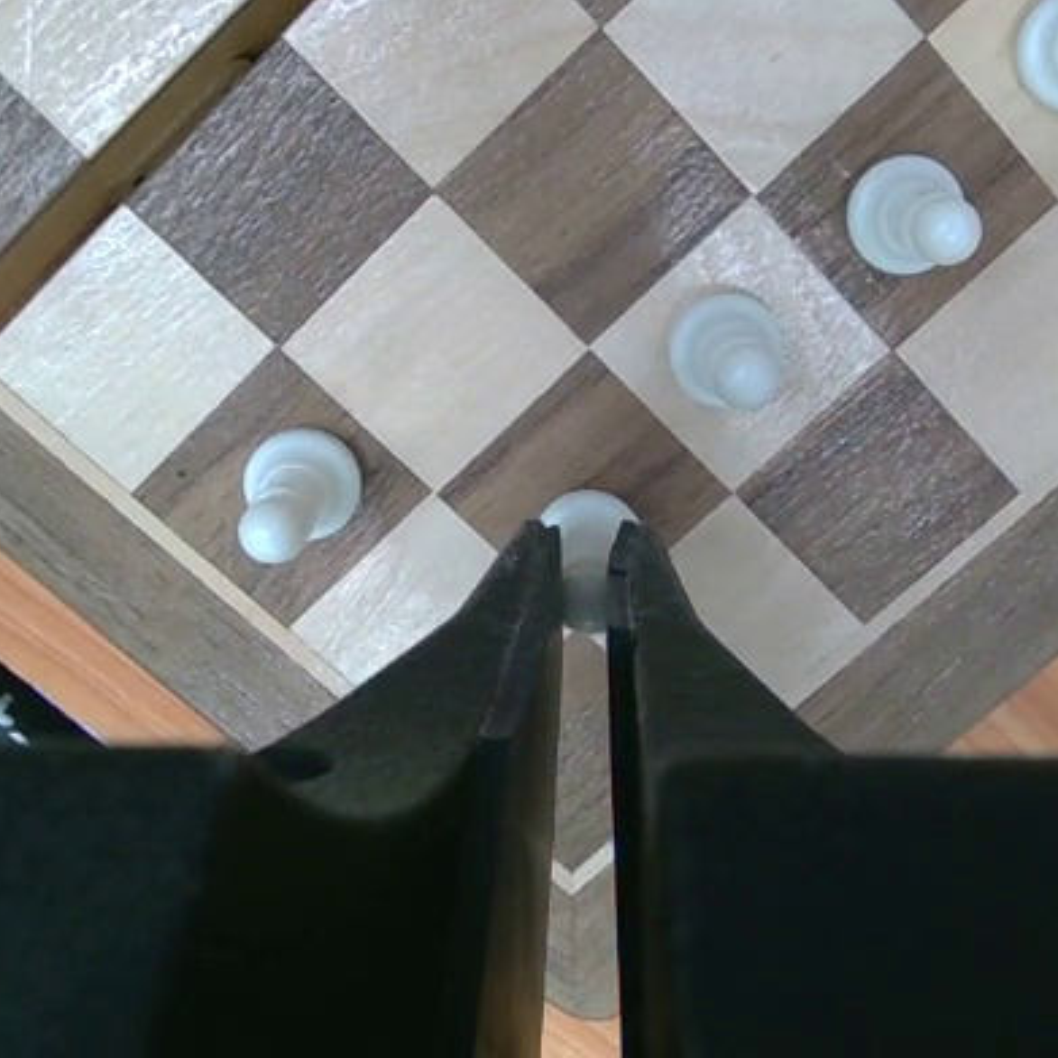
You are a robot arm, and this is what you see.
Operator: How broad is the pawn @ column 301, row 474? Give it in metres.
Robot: 0.015 metres
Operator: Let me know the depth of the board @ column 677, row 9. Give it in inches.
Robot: 5.9 inches
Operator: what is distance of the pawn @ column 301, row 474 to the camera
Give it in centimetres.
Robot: 15.5 centimetres
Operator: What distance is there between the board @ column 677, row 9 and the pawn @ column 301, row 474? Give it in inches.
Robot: 3.1 inches
